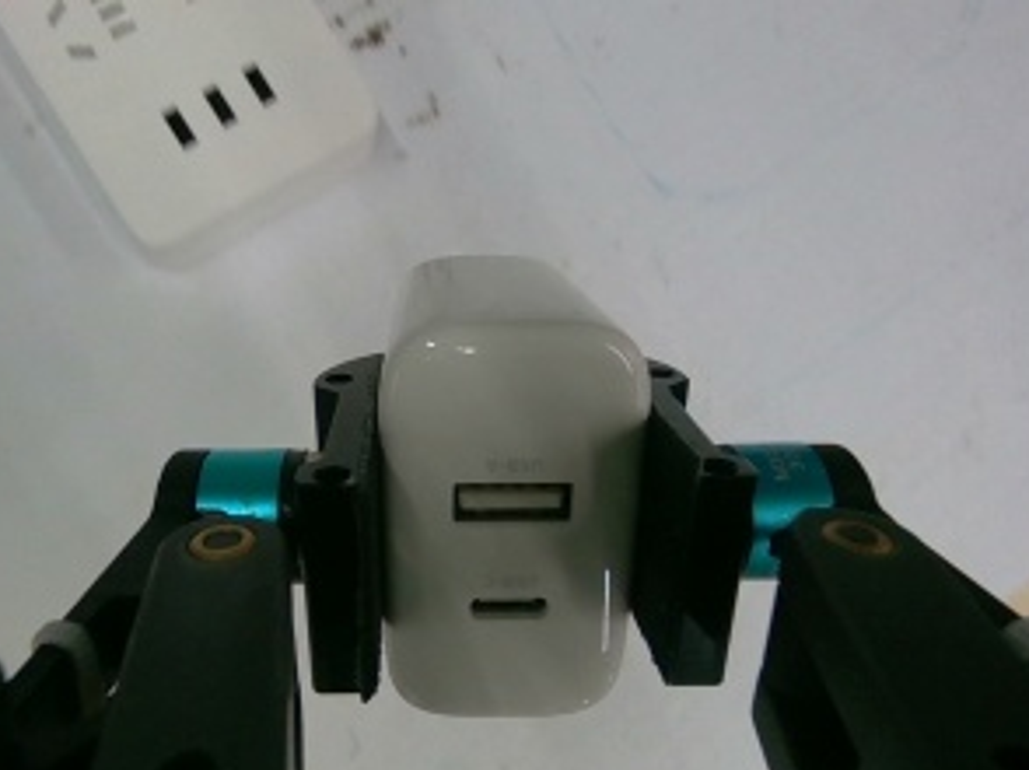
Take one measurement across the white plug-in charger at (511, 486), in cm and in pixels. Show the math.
Actual size ≈ 3.0 cm
Opposite edges: (386, 486), (635, 486)
Size in the image = 635 - 386 = 249 px
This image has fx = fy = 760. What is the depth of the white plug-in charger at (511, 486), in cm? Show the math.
Distance = focal length · actual size / size in the image = 760 · 3.0 / 249 = 9.2 cm
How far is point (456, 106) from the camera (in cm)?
27.2
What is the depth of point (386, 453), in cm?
9.2
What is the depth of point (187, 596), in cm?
6.5
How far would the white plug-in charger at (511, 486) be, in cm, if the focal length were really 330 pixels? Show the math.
Distance = focal length · actual size / size in the image = 330 · 3.0 / 249 = 4.0 cm
